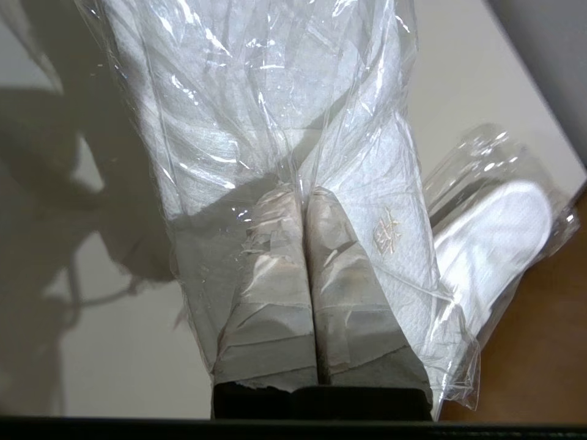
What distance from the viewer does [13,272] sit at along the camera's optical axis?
0.386 m

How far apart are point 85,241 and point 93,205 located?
4.0cm

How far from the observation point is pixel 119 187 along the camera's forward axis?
41.3 cm

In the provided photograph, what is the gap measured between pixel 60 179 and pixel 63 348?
0.186 meters

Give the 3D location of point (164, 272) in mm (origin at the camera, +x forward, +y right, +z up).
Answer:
(445, -149, -61)

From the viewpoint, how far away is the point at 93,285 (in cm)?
41.8

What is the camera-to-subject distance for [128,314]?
436 millimetres

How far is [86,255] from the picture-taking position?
1.346 ft

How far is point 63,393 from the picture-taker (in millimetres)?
421

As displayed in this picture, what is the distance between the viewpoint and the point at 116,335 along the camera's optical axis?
1.425 ft

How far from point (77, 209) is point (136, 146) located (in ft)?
0.295

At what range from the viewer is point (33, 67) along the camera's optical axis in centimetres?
36.8

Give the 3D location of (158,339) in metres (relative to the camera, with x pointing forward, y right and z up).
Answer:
(0.453, -0.159, -0.141)

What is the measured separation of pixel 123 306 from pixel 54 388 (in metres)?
0.116

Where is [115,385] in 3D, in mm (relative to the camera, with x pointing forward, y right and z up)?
(442, -206, -192)

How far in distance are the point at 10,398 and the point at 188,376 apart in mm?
190

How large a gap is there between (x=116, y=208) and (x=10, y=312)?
0.153 metres

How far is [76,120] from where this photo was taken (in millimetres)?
388
